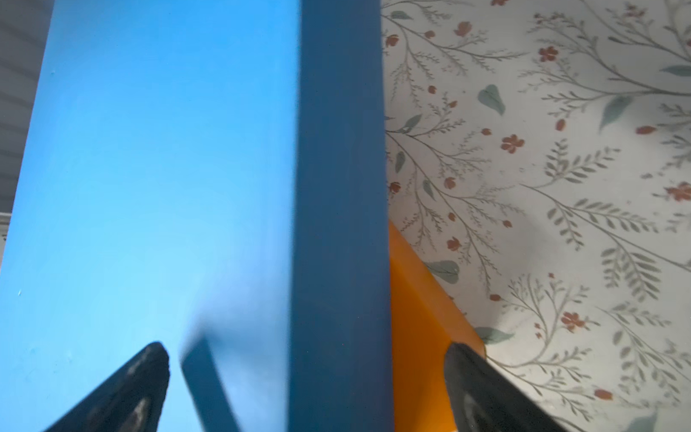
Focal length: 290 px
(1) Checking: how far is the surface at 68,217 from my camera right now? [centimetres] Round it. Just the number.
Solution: 14
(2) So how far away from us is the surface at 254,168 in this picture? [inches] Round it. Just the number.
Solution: 3
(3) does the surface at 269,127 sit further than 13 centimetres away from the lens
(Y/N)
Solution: N
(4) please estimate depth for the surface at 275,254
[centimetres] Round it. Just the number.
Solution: 8
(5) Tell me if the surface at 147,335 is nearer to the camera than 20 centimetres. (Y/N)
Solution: Y
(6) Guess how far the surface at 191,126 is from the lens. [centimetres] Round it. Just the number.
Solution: 10
